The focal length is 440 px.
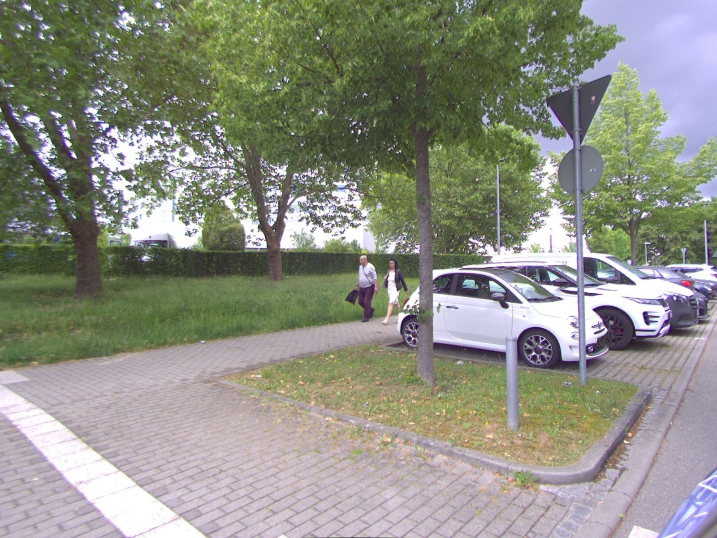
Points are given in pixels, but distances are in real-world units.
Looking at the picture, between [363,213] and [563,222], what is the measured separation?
1199 cm

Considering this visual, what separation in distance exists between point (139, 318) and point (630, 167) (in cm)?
1677

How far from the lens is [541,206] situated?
30840mm

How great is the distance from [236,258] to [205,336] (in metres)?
17.4

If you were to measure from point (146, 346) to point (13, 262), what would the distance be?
1549 cm

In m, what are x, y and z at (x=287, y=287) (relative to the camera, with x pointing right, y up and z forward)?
(-2.48, -0.60, 15.40)

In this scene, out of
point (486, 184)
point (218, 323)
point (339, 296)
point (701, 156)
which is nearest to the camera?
point (218, 323)

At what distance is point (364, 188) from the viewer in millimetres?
25912

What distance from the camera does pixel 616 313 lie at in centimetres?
820

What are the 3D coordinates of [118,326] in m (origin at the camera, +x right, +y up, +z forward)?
(-4.79, -1.11, 8.86)

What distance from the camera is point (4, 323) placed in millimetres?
8370

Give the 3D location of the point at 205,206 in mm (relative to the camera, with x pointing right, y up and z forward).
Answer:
(-8211, 3225, 23708)

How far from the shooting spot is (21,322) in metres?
8.62

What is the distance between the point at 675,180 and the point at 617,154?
7.53ft

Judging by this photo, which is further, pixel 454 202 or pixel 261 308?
pixel 454 202

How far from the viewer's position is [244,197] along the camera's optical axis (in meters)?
28.3

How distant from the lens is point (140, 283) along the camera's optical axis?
56.5 ft

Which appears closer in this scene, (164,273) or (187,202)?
(164,273)

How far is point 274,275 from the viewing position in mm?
21090

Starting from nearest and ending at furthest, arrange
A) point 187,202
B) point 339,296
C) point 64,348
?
point 64,348
point 339,296
point 187,202

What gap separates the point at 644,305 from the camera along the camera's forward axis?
26.3 feet

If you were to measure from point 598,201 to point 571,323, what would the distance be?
12.6m

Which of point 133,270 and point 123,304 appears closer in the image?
point 123,304
